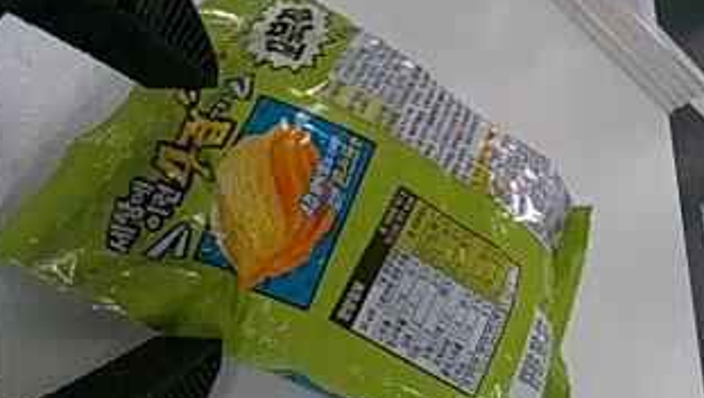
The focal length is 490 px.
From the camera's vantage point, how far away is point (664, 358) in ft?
1.15

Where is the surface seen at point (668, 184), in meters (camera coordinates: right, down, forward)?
(0.325, -0.015, 0.474)

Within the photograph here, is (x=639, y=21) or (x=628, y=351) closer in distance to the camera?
(x=628, y=351)

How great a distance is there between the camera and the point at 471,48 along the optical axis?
0.38 meters

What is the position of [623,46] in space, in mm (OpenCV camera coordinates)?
(294, -166, 509)

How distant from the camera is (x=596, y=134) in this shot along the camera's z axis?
0.43m

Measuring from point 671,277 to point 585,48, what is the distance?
0.24 m

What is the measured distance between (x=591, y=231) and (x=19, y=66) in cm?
36.6

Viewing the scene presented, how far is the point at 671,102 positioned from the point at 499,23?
0.27m

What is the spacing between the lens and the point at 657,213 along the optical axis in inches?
17.22

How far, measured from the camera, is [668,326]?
0.37 meters

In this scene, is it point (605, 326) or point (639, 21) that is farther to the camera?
point (639, 21)

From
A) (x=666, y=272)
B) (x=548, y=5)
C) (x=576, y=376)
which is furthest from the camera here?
(x=548, y=5)

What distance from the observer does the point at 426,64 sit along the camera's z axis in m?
0.34

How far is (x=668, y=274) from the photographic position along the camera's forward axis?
404 millimetres

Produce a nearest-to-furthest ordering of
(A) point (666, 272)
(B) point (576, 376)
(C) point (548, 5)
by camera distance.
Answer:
(B) point (576, 376) → (A) point (666, 272) → (C) point (548, 5)

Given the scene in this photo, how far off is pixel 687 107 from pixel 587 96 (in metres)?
2.96

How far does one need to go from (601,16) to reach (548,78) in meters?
0.14

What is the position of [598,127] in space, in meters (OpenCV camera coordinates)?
(0.231, -0.067, 0.441)

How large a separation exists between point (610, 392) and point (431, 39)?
0.27 m

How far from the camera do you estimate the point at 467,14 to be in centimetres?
39.5

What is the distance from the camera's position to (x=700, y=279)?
80.21 inches

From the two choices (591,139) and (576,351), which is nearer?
(576,351)
